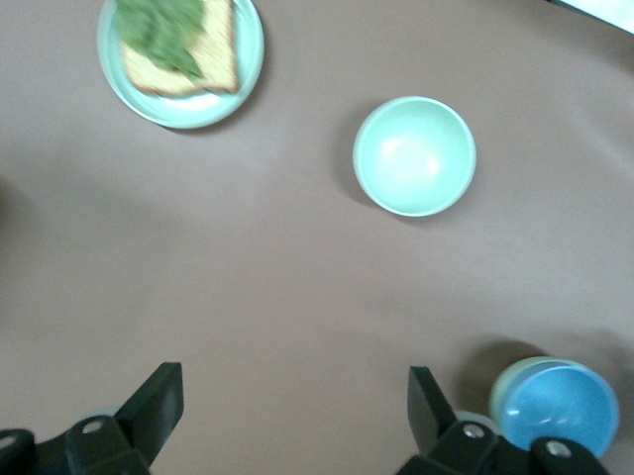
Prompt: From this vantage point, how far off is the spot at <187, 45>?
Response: 461 millimetres

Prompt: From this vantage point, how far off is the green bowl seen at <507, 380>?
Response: 455 millimetres

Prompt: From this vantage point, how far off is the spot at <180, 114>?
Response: 490 millimetres

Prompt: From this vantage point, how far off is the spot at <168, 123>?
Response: 481 millimetres

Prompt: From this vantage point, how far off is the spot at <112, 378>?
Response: 526 millimetres

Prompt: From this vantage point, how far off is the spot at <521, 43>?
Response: 476 millimetres

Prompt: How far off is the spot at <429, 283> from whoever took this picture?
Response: 501 millimetres

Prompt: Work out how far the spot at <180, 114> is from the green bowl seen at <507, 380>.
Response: 521 millimetres

